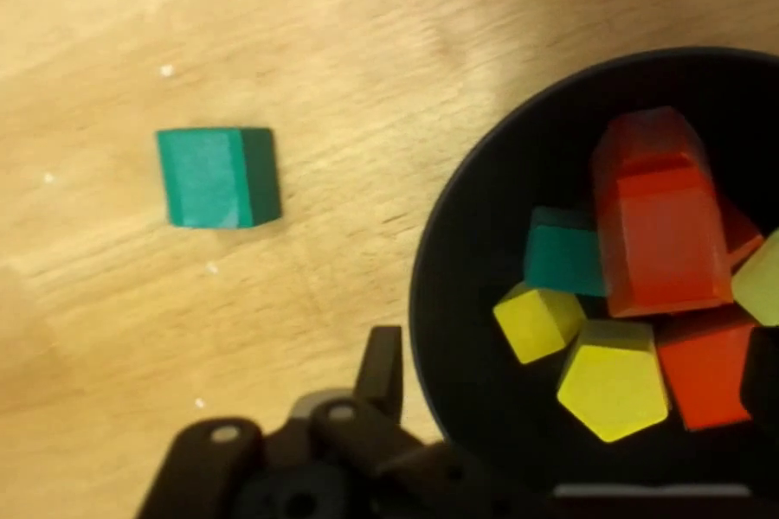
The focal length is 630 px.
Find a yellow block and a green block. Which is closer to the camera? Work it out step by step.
Yellow block: pixel (611, 384), depth ≈ 22.8 cm
Green block: pixel (215, 159), depth ≈ 25.2 cm
Comparison: 22.8 < 25.2
Closer: yellow block
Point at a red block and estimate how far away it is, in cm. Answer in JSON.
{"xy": [703, 341], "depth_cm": 22.7}
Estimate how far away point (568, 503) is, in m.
0.090
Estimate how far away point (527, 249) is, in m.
0.238
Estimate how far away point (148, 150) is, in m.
0.287
